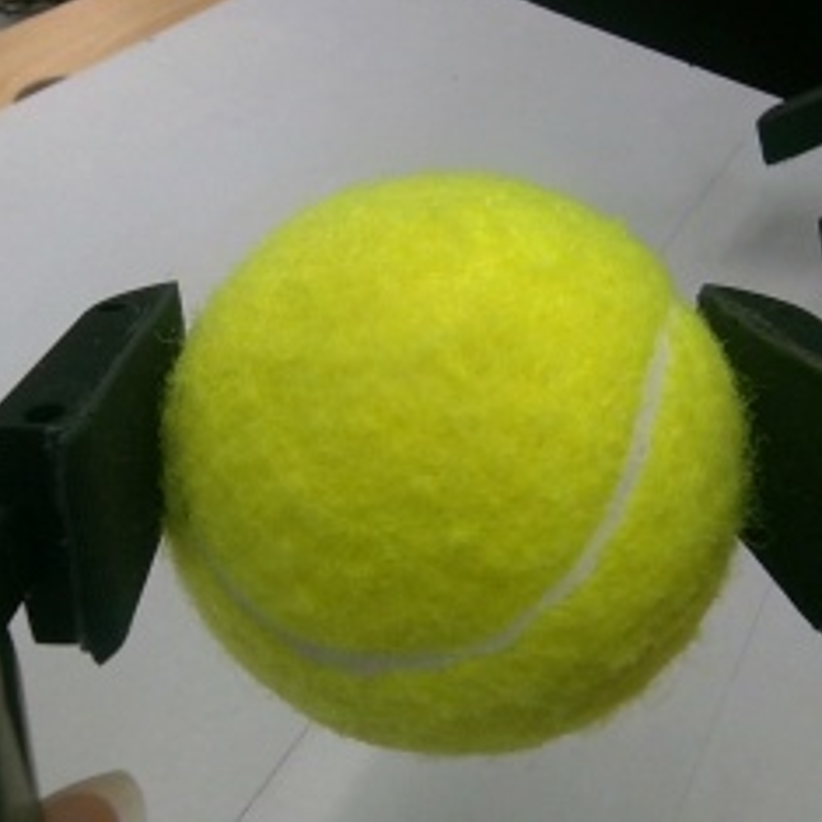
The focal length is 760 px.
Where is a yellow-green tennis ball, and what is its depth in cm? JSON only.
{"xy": [456, 477], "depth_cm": 7.4}
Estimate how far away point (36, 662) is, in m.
0.208
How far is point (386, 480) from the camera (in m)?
0.075
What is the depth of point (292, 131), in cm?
37.8
